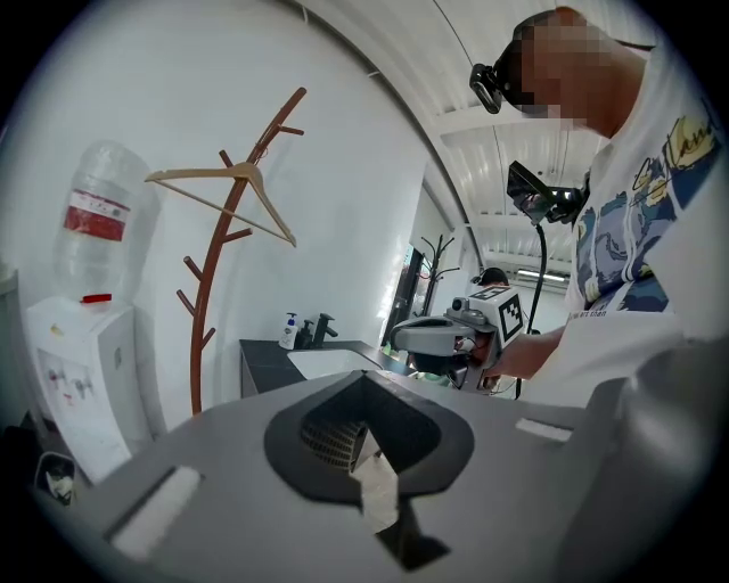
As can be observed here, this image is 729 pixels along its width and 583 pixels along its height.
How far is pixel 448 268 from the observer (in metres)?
2.766

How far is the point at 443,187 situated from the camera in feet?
6.218

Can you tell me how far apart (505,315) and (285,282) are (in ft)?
2.698

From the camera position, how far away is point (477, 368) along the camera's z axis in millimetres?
202

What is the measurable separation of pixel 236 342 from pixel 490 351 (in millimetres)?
888

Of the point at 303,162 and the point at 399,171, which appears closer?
the point at 303,162

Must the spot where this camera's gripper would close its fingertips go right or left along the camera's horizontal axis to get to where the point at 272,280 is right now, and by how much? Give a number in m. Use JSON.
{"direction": "left", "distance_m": 0.431}

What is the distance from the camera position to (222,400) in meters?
0.614

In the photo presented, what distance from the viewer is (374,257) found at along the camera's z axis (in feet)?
3.884

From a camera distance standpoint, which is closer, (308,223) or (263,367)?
(263,367)

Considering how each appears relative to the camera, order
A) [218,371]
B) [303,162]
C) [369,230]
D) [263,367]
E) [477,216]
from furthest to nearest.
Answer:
[477,216] → [369,230] → [303,162] → [218,371] → [263,367]

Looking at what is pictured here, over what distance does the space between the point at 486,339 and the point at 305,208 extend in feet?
2.860

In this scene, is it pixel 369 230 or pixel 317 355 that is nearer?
pixel 317 355

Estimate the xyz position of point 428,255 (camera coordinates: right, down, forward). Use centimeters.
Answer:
(87.0, -46.1, 223.2)

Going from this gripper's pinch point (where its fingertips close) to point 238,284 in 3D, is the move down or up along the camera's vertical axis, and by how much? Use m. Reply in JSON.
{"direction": "up", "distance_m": 0.076}

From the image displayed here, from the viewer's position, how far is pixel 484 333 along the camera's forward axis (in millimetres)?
193

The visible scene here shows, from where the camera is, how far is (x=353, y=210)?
3.211 feet

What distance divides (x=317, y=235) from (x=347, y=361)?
68.5 centimetres

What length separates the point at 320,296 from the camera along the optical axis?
3.072 ft

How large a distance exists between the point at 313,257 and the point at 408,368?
2.746 feet

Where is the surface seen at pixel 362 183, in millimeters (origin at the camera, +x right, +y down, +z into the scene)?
(-12, -669, 988)

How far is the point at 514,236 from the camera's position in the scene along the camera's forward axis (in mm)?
2751

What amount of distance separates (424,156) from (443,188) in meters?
0.626

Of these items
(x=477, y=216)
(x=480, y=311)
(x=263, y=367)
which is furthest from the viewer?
(x=477, y=216)

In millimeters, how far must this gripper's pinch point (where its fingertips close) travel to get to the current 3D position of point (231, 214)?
494

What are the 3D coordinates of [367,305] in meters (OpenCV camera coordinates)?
(0.018, 0.117, 1.221)

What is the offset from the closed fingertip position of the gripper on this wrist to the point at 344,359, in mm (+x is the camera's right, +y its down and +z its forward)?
(-116, 320, 766)
